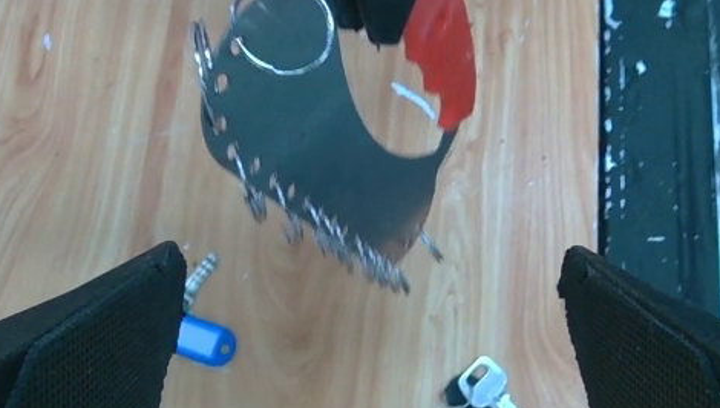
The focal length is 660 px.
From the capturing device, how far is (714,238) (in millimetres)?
366

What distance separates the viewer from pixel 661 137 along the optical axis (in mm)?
382

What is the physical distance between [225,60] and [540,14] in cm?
32.1

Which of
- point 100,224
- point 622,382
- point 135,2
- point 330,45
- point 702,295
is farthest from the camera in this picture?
point 135,2

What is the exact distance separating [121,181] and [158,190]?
2.4cm

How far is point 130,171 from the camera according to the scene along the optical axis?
1.330 ft

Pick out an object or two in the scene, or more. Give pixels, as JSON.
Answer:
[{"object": "metal ring", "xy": [282, 25]}]

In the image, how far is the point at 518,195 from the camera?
1.254 ft

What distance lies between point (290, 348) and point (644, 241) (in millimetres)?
208

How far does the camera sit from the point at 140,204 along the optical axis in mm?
400

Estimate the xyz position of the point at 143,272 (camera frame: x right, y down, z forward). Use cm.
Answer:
(-4.1, 1.3, 12.7)

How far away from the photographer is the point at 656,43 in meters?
0.395

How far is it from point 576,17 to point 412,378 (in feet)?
0.782

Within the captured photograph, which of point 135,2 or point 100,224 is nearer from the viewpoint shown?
point 100,224

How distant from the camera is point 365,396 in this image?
365mm

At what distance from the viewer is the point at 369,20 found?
15.9 cm

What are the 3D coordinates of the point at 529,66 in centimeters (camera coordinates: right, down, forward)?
(10.3, -8.4, 39.9)
